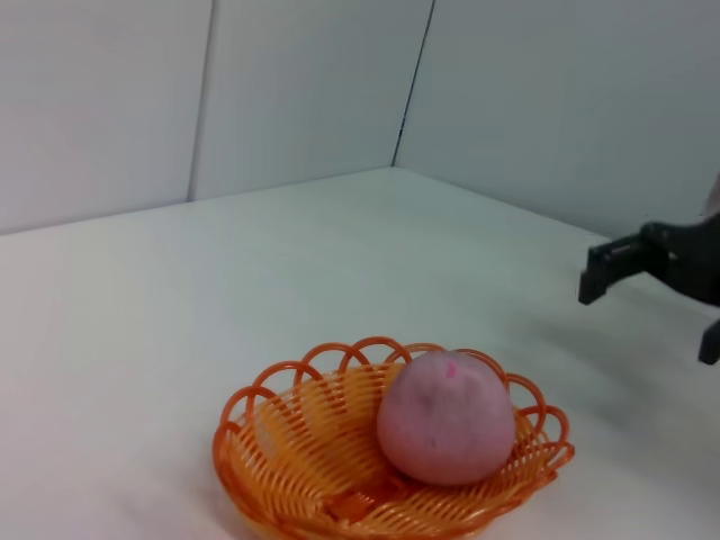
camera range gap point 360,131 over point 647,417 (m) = 0.37
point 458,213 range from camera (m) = 0.77
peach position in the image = 447,420
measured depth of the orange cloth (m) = no orange cloth in this image
